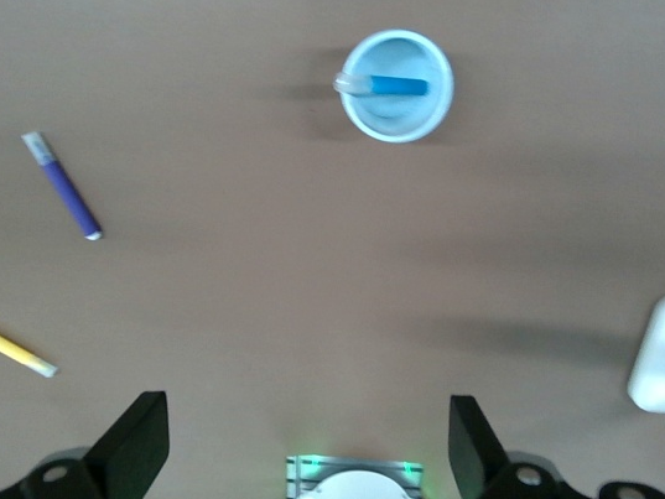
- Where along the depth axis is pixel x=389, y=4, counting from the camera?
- approximately 451 mm
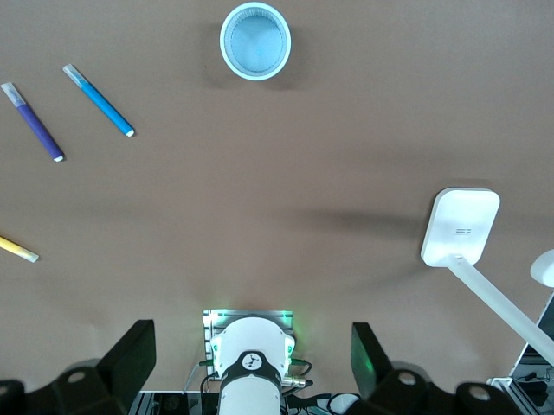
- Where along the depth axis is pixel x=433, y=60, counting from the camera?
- approximately 527 mm
